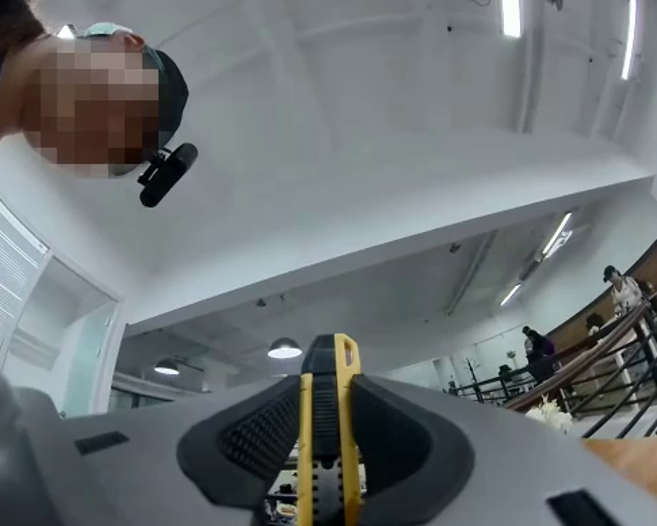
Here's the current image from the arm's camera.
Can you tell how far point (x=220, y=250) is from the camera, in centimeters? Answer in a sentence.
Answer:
From the viewpoint of this photo, point (x=220, y=250) is 192.3 cm away.
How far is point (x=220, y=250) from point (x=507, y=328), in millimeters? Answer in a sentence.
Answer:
The direct distance between point (x=220, y=250) and point (x=507, y=328) works out to 7983 mm.
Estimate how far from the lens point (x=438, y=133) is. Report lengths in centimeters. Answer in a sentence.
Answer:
From where the picture was taken, point (x=438, y=133) is about 225.2 cm away.
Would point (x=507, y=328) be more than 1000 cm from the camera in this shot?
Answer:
No.
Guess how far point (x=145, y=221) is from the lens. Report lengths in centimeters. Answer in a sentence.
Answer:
Looking through the camera, point (x=145, y=221) is about 233.3 cm away.
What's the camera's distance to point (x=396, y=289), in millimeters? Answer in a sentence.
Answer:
The camera sees point (x=396, y=289) at a depth of 4858 mm.
